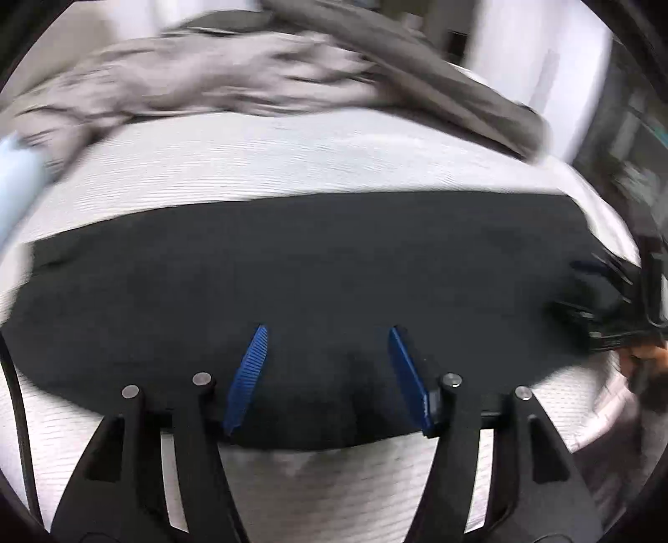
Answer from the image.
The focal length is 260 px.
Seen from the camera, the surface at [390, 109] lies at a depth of 59.9 cm.
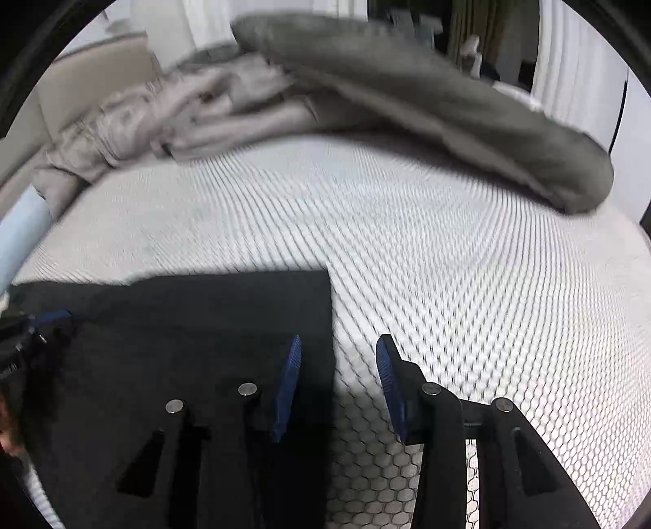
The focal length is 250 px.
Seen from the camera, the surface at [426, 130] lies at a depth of 30.7 cm.
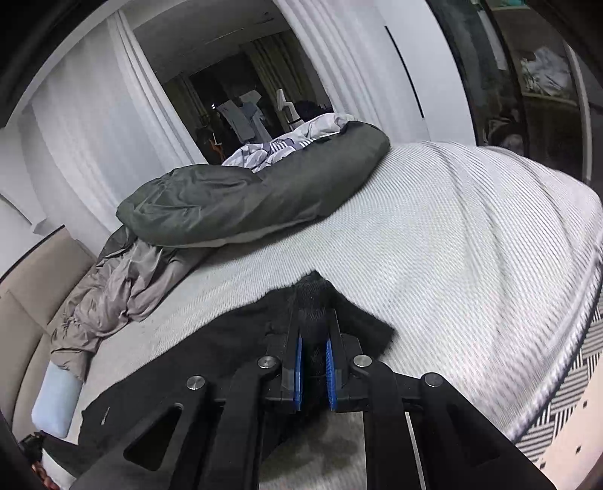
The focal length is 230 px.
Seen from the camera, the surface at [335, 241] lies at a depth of 51.4 cm.
